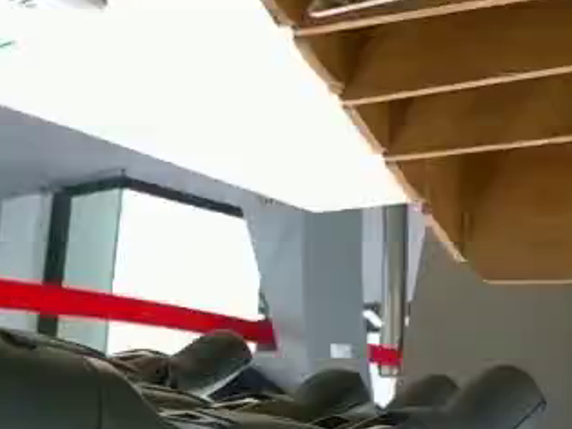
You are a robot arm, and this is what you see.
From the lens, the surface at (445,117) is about 214mm away.
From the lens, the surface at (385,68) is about 200mm away.
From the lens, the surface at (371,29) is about 206mm away.
